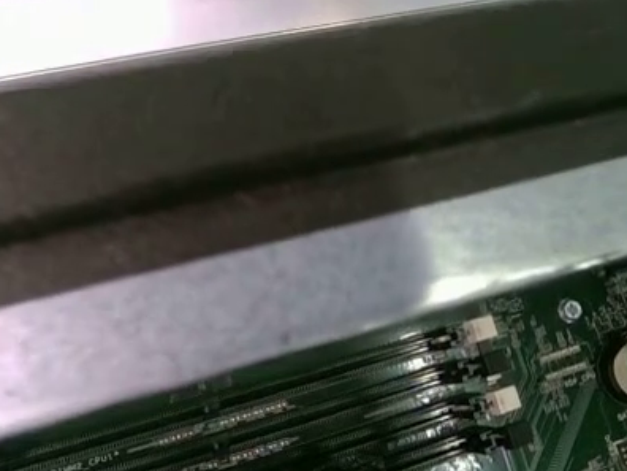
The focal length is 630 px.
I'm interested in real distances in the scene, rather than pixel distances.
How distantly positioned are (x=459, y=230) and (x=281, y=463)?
0.497ft

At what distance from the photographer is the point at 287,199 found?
0.038 metres

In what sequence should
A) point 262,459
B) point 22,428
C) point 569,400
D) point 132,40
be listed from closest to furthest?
point 22,428 → point 262,459 → point 569,400 → point 132,40

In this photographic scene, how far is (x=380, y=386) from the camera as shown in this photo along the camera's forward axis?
0.185 metres

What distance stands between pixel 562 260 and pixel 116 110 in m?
0.029

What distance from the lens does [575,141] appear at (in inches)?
1.68

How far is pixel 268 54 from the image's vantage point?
0.038 meters

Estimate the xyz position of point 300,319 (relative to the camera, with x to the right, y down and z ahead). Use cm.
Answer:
(-0.1, 0.5, 3.7)

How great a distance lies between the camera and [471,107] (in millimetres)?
40

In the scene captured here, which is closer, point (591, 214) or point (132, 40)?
point (591, 214)

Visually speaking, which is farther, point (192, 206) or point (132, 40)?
point (132, 40)

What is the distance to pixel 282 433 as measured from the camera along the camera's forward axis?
17.7cm

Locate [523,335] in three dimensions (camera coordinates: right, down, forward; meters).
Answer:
(0.067, 0.032, 0.200)

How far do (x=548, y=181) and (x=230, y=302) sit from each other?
22mm

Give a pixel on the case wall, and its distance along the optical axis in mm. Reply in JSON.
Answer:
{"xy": [279, 130], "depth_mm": 37}

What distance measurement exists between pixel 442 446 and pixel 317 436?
3.8 centimetres

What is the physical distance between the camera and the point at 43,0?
0.218 meters

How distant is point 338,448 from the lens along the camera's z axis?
0.588 ft
